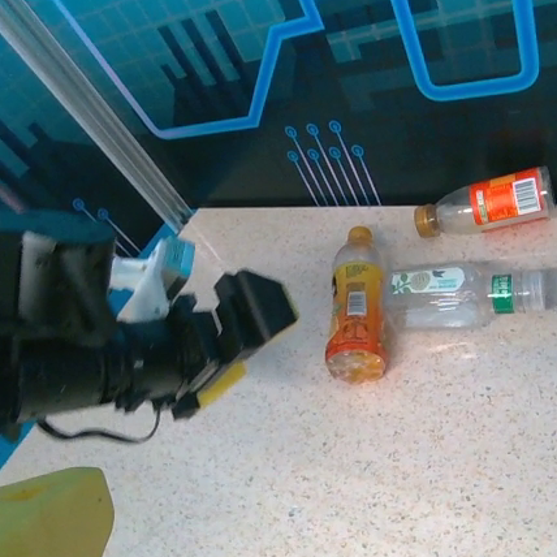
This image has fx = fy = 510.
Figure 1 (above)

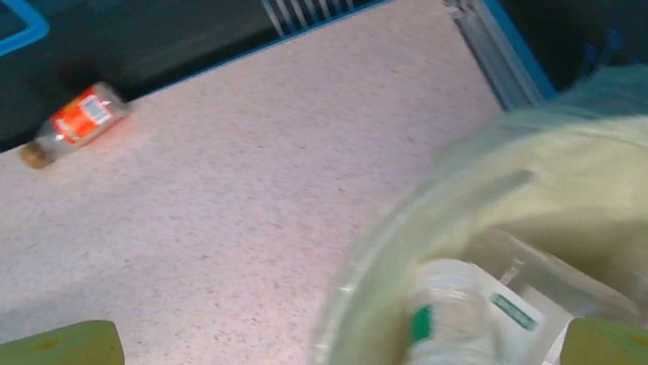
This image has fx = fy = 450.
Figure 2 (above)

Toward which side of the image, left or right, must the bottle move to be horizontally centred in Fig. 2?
right
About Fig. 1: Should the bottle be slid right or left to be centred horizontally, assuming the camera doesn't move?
left
